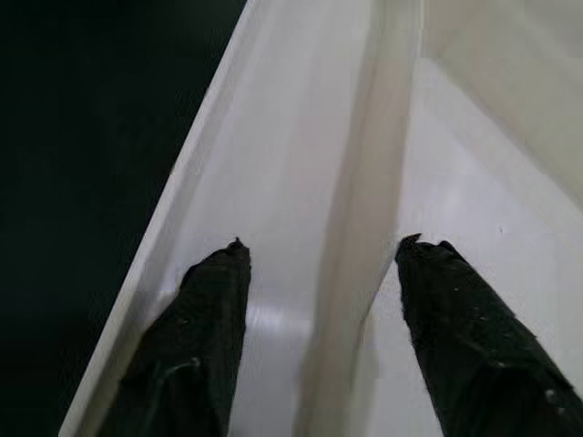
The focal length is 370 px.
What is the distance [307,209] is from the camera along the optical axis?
0.14 metres

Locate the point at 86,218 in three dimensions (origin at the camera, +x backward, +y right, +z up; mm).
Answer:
(-113, -64, -1)

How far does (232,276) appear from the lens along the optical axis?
3.28 inches

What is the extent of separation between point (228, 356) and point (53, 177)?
0.281 ft

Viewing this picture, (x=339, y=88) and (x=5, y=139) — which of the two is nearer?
(x=5, y=139)

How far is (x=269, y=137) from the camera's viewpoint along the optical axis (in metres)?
0.15

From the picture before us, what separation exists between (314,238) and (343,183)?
3.0 centimetres

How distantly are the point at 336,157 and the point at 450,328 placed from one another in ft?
0.33

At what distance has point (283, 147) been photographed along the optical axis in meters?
0.15

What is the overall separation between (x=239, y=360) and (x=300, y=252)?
53 millimetres

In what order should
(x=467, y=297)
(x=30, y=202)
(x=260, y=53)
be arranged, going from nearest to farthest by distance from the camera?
(x=467, y=297) → (x=30, y=202) → (x=260, y=53)

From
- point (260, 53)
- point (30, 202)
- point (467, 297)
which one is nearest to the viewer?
point (467, 297)

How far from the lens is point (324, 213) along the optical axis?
0.14 meters

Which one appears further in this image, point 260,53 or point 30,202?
point 260,53

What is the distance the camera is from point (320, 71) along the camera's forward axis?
0.17 meters

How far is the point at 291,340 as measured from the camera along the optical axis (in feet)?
0.39

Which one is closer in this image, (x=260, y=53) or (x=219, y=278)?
(x=219, y=278)

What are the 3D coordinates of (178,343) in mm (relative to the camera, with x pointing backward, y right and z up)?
(-63, -20, -22)

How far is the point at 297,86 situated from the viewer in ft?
0.54

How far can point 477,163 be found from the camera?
194mm

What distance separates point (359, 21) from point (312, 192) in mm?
107

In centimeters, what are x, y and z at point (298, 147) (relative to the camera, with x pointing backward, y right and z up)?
(-15.3, 0.2, 2.8)
